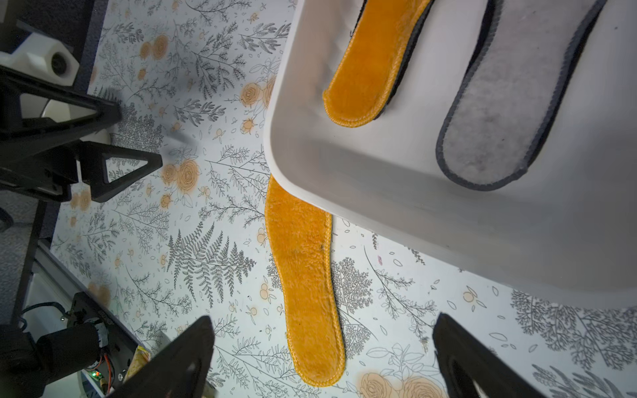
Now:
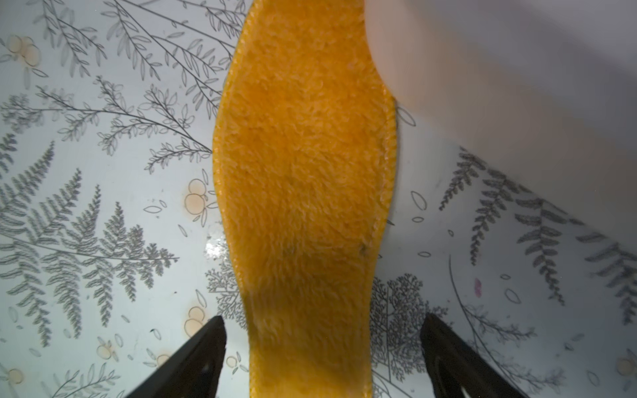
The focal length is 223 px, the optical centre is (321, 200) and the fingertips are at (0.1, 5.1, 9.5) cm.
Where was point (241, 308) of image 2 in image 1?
[280, 281]
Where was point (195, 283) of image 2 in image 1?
[263, 272]
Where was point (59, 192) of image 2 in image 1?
[215, 241]
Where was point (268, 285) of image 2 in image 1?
[287, 267]
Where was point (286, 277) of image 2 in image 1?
[293, 263]
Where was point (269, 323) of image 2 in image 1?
[289, 284]
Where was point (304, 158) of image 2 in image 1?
[296, 213]
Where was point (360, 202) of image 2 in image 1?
[317, 227]
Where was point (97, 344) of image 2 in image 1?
[228, 305]
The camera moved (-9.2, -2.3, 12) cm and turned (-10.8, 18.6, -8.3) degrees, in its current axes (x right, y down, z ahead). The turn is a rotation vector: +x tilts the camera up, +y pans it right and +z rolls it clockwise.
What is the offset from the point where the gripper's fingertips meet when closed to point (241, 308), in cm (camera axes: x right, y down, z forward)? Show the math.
Match in image 1: (280, 281)
Lens distortion: small
Without the rotation = (280, 281) rotated by (10.8, -18.6, 8.3) degrees = (192, 230)
Parallax in y = 230 − 308 = -78 px
Pixels from centre = 230 − 200 = 30 px
Depth = (focal length × move down − pixels from centre × move ahead) ÷ parallax = (223 × (-2.3) − 30 × 12) ÷ (-78) = (-512.9 − 360) ÷ (-78) = -872.9 ÷ (-78) = 11.2 cm
Right of the camera ≈ -4.0 cm
Down from the camera ≈ 5.0 cm
Offset = (right, down, depth) − fingertips = (-4.0, 5.0, 11.2) − (0.1, 5.1, 9.5) = (-4.1, -0.1, 1.7) cm
Between the fingers? maybe
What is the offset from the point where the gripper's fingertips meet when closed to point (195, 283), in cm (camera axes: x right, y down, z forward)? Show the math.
Match in image 1: (263, 272)
Lens distortion: small
Without the rotation = (263, 272) rotated by (10.8, -18.6, 8.3) degrees = (171, 220)
Parallax in y = 220 − 283 = -63 px
Pixels from centre = 220 − 200 = 20 px
Depth = (focal length × move down − pixels from centre × move ahead) ÷ parallax = (223 × (-2.3) − 20 × 12) ÷ (-63) = (-512.9 − 240) ÷ (-63) = -752.9 ÷ (-63) = 12.0 cm
Right of the camera ≈ -6.8 cm
Down from the camera ≈ 4.2 cm
Offset = (right, down, depth) − fingertips = (-6.8, 4.2, 12.0) − (0.1, 5.1, 9.5) = (-6.9, -0.9, 2.5) cm
Between the fingers? no
